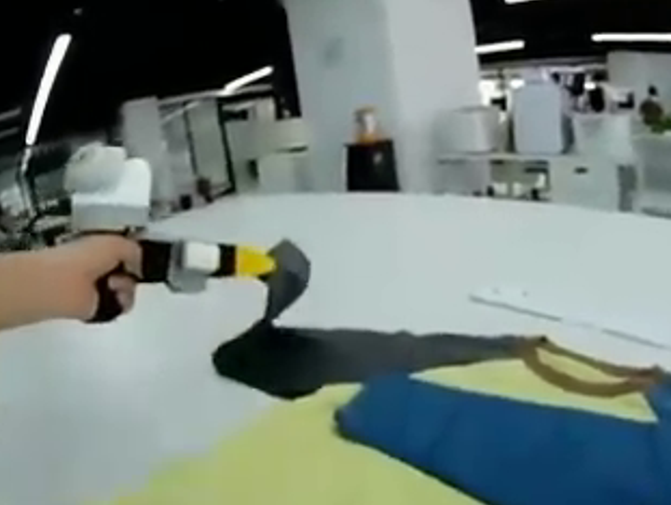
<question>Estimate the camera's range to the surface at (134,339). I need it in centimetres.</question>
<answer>57 cm</answer>
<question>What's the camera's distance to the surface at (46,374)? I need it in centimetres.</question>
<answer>52 cm</answer>
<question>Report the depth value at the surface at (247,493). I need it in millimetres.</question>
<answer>265 mm</answer>
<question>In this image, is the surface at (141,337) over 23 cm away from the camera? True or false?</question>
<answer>True</answer>
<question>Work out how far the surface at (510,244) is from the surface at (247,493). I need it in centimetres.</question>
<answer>60 cm</answer>
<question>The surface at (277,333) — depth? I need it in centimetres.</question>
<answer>51 cm</answer>
